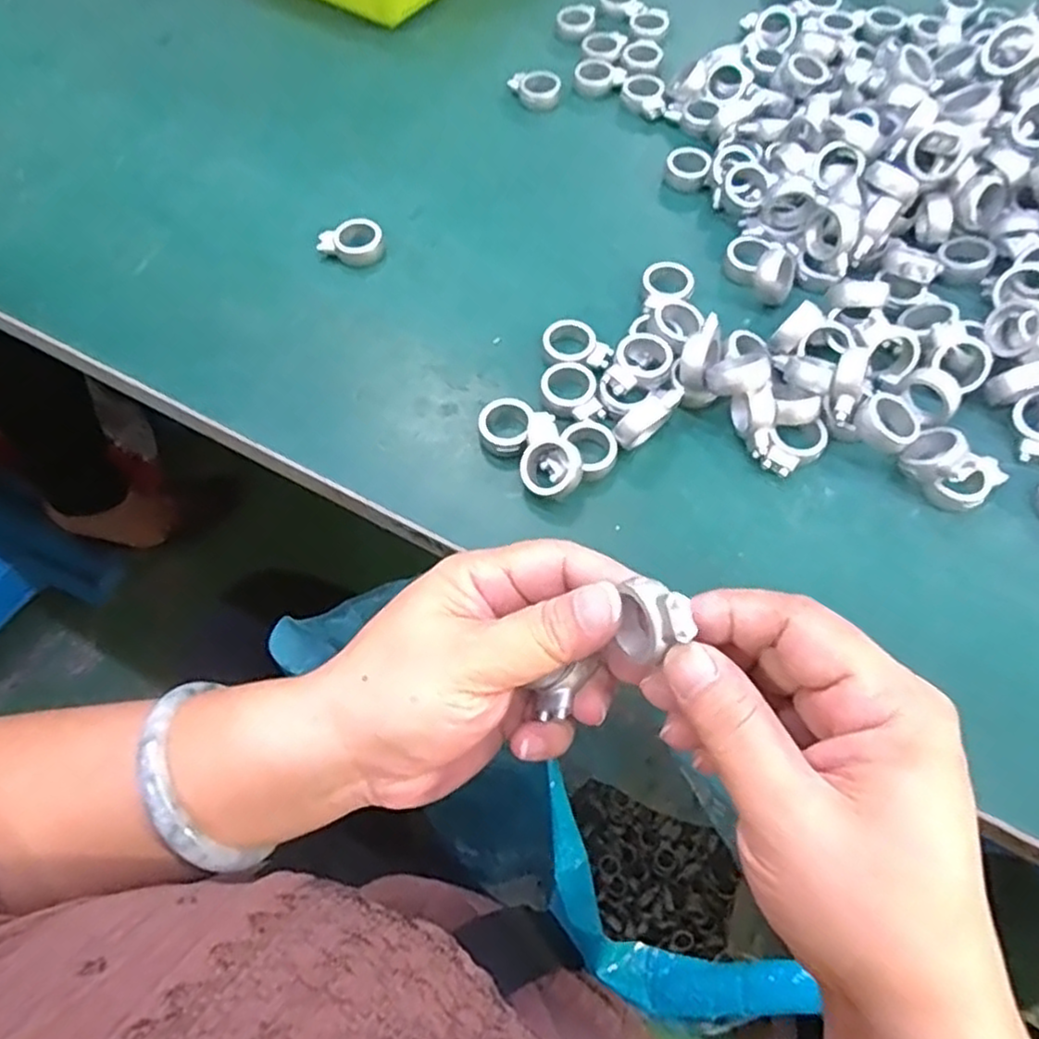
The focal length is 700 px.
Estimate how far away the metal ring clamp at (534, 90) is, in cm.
44.2
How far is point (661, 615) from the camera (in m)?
0.206
